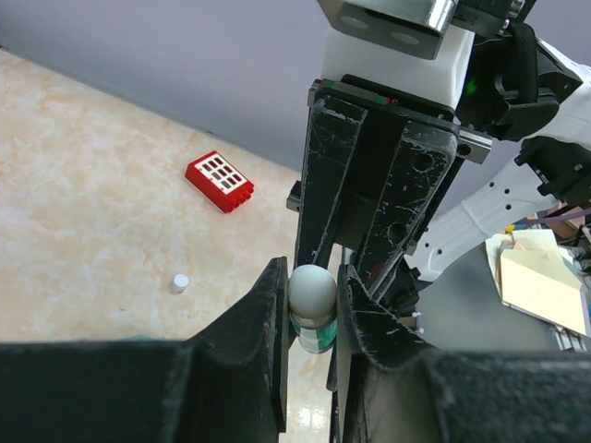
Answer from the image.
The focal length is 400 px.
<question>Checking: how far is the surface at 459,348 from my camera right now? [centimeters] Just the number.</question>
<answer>69.5</answer>
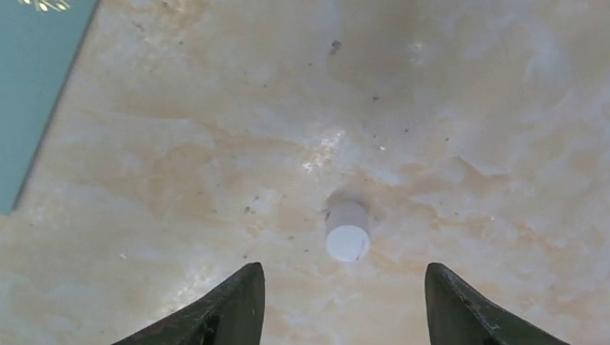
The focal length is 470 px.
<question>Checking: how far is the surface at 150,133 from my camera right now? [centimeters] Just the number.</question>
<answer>20.4</answer>
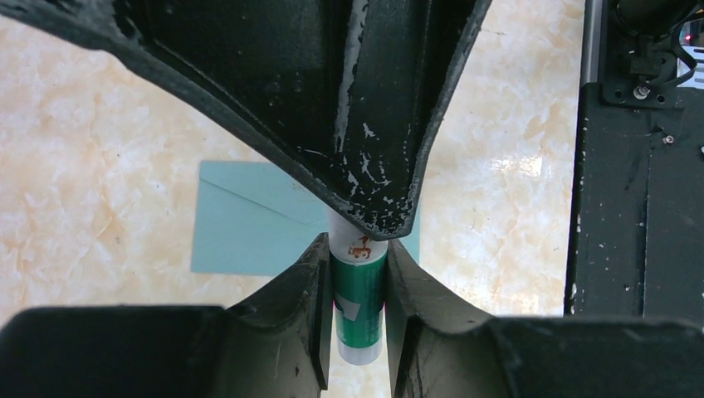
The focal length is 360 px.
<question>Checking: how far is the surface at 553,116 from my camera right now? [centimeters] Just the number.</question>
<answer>36.0</answer>
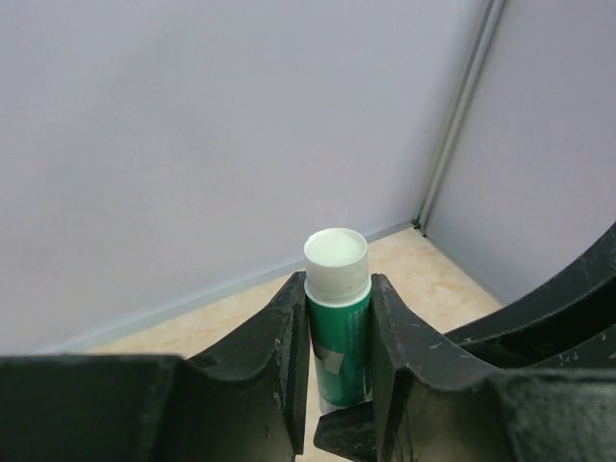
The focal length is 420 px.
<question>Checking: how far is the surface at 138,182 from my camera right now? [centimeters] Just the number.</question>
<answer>54.2</answer>
